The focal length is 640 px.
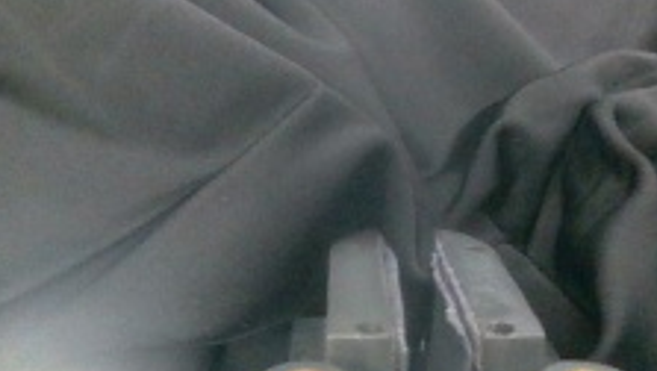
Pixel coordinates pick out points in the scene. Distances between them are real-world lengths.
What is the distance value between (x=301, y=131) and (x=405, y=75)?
3.7 centimetres

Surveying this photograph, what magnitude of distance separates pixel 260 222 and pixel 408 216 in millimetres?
24

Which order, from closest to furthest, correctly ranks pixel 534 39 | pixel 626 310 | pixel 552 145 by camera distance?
1. pixel 626 310
2. pixel 552 145
3. pixel 534 39

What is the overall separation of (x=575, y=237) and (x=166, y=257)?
6.4 cm

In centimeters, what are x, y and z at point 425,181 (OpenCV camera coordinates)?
(1.8, -0.1, 11.5)

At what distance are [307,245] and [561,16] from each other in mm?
97

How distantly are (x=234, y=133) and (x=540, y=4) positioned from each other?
9.5 cm

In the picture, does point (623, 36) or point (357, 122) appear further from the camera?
point (623, 36)

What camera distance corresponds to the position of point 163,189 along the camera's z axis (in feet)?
0.34

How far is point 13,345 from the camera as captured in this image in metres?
0.10

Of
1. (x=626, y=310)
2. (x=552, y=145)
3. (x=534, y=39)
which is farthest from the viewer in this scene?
(x=534, y=39)

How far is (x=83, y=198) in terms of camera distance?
0.10 meters

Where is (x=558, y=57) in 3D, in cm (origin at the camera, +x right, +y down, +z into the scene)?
(5.1, -2.8, 14.4)

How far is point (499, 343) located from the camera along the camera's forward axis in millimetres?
70

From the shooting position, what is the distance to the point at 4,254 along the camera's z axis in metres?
0.10

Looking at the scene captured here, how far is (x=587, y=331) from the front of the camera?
0.09 metres

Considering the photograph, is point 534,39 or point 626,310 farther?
point 534,39

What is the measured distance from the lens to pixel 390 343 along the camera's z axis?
0.07 metres

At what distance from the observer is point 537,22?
6.12 inches

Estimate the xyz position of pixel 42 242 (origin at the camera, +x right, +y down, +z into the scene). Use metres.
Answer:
(-0.045, 0.009, 0.101)

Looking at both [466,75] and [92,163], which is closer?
[92,163]

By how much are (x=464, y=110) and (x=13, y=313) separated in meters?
0.09

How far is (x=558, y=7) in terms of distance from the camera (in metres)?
0.16
